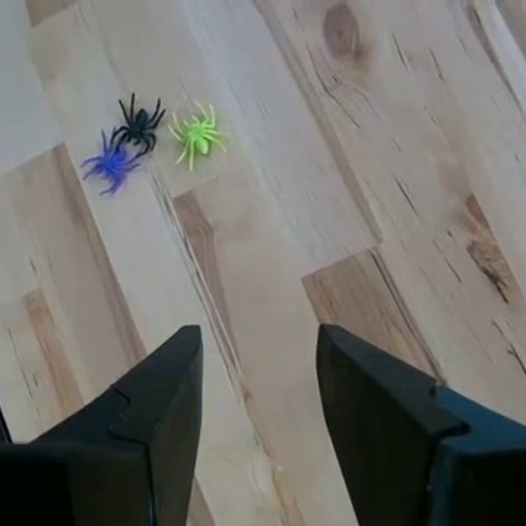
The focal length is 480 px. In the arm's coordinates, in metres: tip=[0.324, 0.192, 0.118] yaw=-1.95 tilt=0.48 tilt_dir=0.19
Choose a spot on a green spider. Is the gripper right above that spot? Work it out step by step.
Green spider: pixel (197, 133)
Where the gripper would land: (314, 312)
Offset right in the image ≈ -0.058 m
Offset up in the image ≈ 0.091 m
Image right, in the arm's axes = (cos(yaw), sin(yaw)) = (cos(-1.95), sin(-1.95)) = (-0.370, -0.929)
Image up, in the arm's axes = (-sin(yaw), cos(yaw)) = (0.929, -0.370)
Move = offset right × image right + offset up × image up = -0.058 × (-0.370, -0.929) + 0.091 × (0.929, -0.370) = (0.106, 0.020) m
Target = tip + move = (0.324, 0.192) + (0.106, 0.020) = (0.430, 0.212) m
Distance to move = √(0.106² + 0.020²) = 0.108 m
Lined up (within 0.02 m)? 0.108 ≥ 0.02, so no
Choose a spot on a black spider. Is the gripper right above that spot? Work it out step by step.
Black spider: pixel (142, 123)
Where the gripper would land: (314, 312)
Offset right in the image ≈ -0.088 m
Offset up in the image ≈ 0.099 m
Image right, in the arm's axes = (cos(yaw), sin(yaw)) = (cos(-1.95), sin(-1.95)) = (-0.370, -0.929)
Image up, in the arm's axes = (-sin(yaw), cos(yaw)) = (0.929, -0.370)
Move = offset right × image right + offset up × image up = -0.088 × (-0.370, -0.929) + 0.099 × (0.929, -0.370) = (0.125, 0.045) m
Target = tip + move = (0.324, 0.192) + (0.125, 0.045) = (0.449, 0.237) m
Distance to move = √(0.125² + 0.045²) = 0.133 m
Lined up (within 0.02 m)? 0.133 ≥ 0.02, so no
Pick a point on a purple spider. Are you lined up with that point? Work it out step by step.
Purple spider: pixel (113, 165)
Where the gripper would land: (314, 312)
Offset right in the image ≈ -0.105 m
Offset up in the image ≈ 0.078 m
Image right, in the arm's axes = (cos(yaw), sin(yaw)) = (cos(-1.95), sin(-1.95)) = (-0.370, -0.929)
Image up, in the arm's axes = (-sin(yaw), cos(yaw)) = (0.929, -0.370)
Move = offset right × image right + offset up × image up = -0.105 × (-0.370, -0.929) + 0.078 × (0.929, -0.370) = (0.111, 0.069) m
Target = tip + move = (0.324, 0.192) + (0.111, 0.069) = (0.435, 0.261) m
Distance to move = √(0.111² + 0.069²) = 0.131 m
Lined up (within 0.02 m)? 0.131 ≥ 0.02, so no
